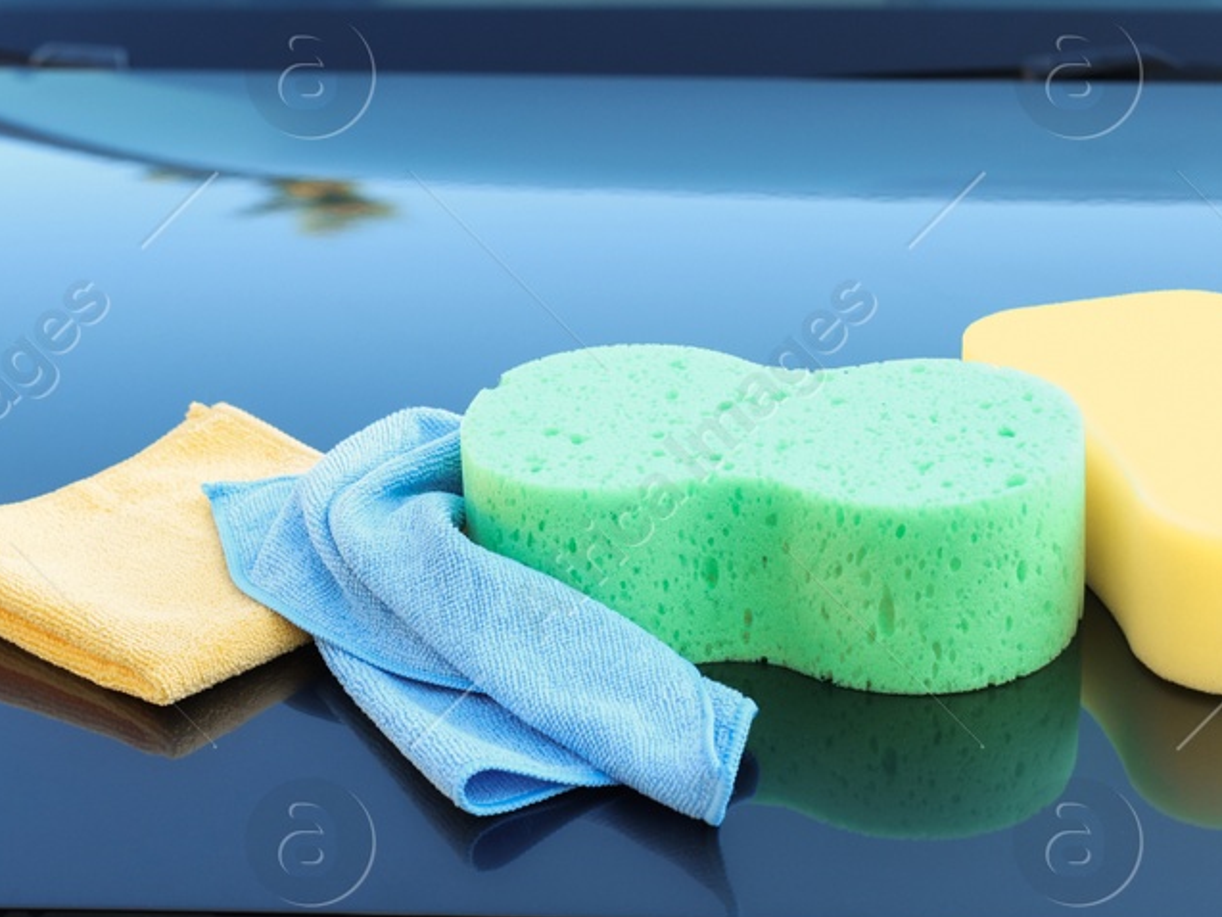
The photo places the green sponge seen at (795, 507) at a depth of 1.4m.
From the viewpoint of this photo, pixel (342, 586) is 1.4m away.
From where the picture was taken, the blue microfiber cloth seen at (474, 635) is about 1.4m away.
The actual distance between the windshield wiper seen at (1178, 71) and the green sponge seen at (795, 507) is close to 0.6m.
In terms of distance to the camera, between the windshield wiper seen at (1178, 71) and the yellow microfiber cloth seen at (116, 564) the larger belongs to the windshield wiper.
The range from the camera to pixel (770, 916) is 1.3m.
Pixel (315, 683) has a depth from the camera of 1.4m.
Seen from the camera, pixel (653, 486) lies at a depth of 1.4m.
